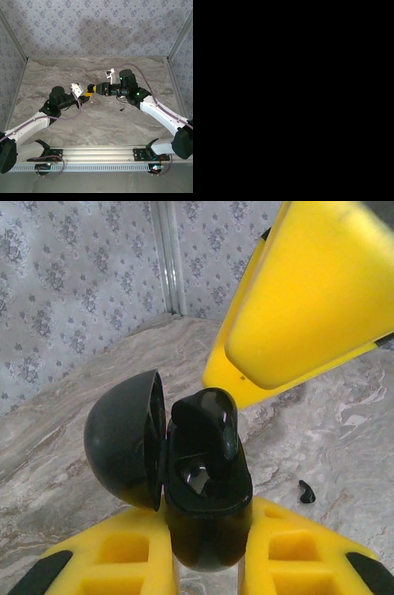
<question>The black earbud near (213, 425): more than 20 centimetres from the lens or not?</question>
<answer>no</answer>
<question>please estimate depth for the spot at (245, 263)
Use cm. Number only.</question>
<answer>72.8</answer>
<question>So how far away from us is the black charging case near (208, 509) in this picture (cm)? Number only.</question>
<answer>6.7</answer>
<question>is the spot at (158, 509) more distant from the lens than the spot at (352, 536)</question>
<answer>no</answer>
<question>How far is the black charging case near (208, 509) away from the black earbud near (213, 425) (cm)? Number only.</question>
<answer>1.9</answer>
<question>Estimate depth: the spot at (18, 381). Use cm. Number only.</question>
<answer>56.8</answer>
